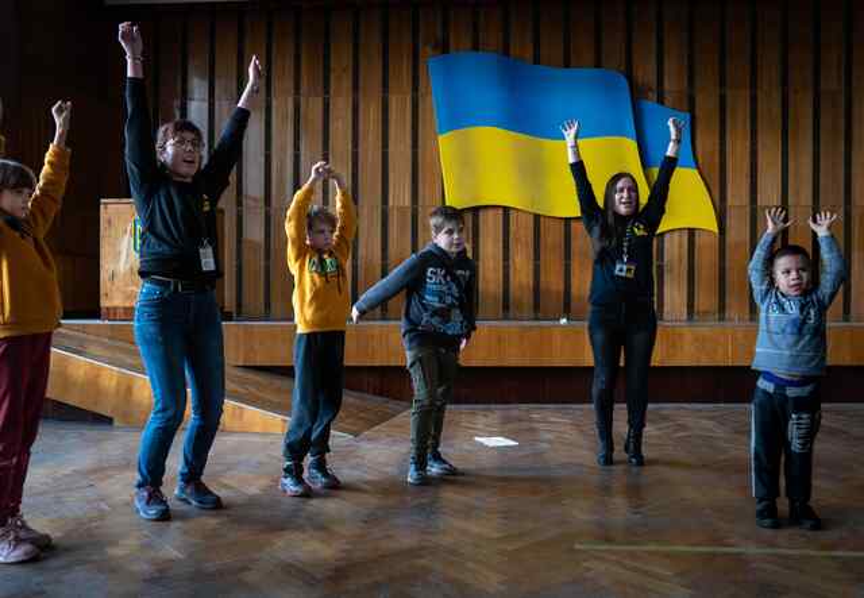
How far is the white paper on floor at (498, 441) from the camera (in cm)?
426.8
